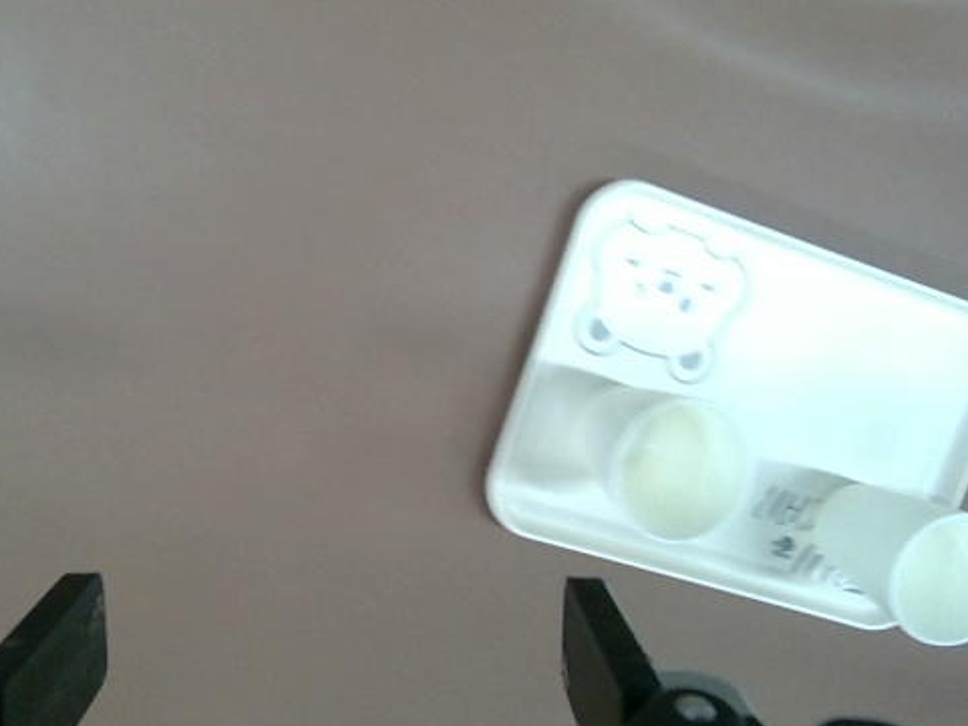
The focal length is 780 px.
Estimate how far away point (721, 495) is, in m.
0.409
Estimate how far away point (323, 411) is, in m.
0.454
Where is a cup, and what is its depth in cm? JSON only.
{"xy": [936, 566], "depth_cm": 42.7}
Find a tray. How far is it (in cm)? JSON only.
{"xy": [852, 371], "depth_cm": 48.8}
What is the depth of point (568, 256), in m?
0.452
